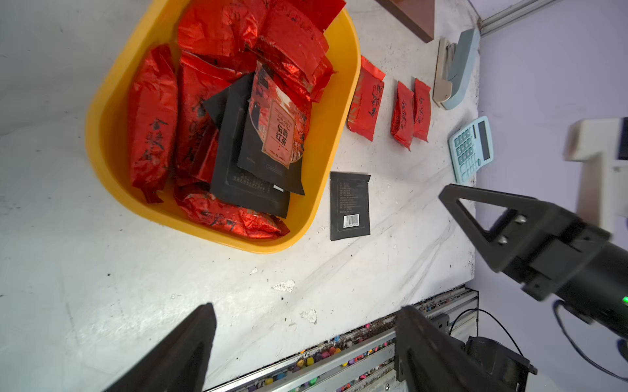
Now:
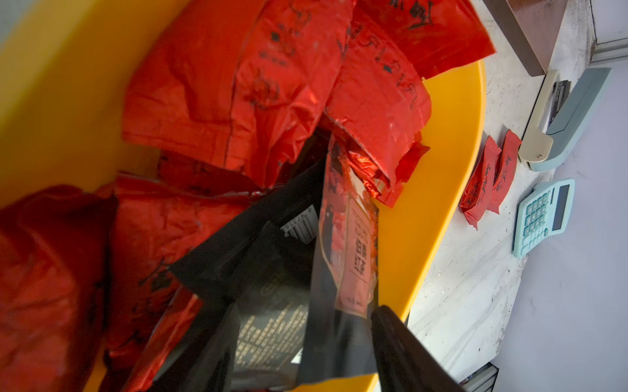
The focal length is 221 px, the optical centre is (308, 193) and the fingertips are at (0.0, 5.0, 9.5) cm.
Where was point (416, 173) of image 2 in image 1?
[331, 84]
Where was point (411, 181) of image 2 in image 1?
[327, 88]
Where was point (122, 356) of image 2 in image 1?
[183, 170]
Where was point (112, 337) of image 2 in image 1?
[179, 150]
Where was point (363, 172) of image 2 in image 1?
[291, 78]
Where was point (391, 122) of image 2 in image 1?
[299, 44]
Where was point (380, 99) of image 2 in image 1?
[292, 33]
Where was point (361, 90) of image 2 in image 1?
[281, 28]
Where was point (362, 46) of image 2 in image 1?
[279, 10]
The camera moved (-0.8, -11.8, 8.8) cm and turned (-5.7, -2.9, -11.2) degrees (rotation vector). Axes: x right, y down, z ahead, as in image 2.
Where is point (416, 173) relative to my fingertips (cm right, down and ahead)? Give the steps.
In image 1: (331, 84)
Lens distortion: small, but non-square pixels can throw off triangulation
Estimated depth: about 14.7 cm
Right of the camera = (x - centre x) * depth / focal length = (416 - 308) * 14.7 / 221 = 7.2 cm
Down from the camera = (y - centre y) * depth / focal length = (173 - 193) * 14.7 / 221 = -1.3 cm
From the fingertips = (right, down, depth) - fingertips = (7.2, -1.3, 14.7) - (0.0, 5.0, 9.5) = (7.2, -6.3, 5.2) cm
Between the fingers? no
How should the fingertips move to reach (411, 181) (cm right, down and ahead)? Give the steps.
In image 1: (327, 88)
Lens distortion: small, but non-square pixels can throw off triangulation
Estimated depth: about 14.7 cm
Right of the camera = (x - centre x) * depth / focal length = (411 - 308) * 14.7 / 221 = 6.9 cm
Down from the camera = (y - centre y) * depth / focal length = (181 - 193) * 14.7 / 221 = -0.8 cm
From the fingertips = (right, down, depth) - fingertips = (6.9, -0.8, 14.7) - (0.0, 5.0, 9.5) = (6.9, -5.8, 5.2) cm
Between the fingers? no
